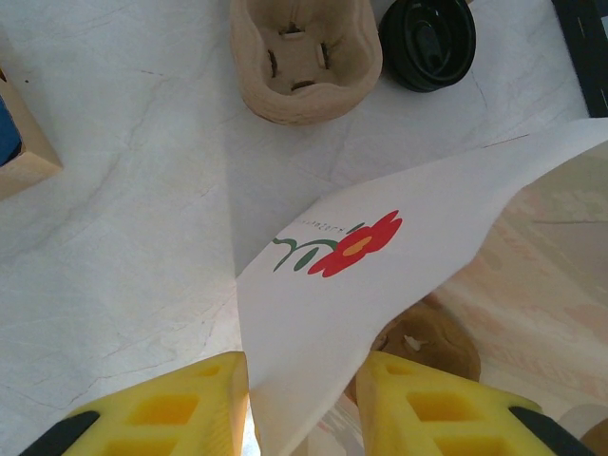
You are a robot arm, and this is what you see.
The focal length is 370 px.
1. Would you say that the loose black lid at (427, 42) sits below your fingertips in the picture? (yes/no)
No.
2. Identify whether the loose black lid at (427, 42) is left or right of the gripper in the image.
Right.
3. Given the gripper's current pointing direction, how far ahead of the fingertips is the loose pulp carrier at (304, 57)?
Approximately 26.8 cm.
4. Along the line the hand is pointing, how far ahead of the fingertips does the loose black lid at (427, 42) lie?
Approximately 32.1 cm.
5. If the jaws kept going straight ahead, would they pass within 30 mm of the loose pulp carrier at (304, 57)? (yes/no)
No.
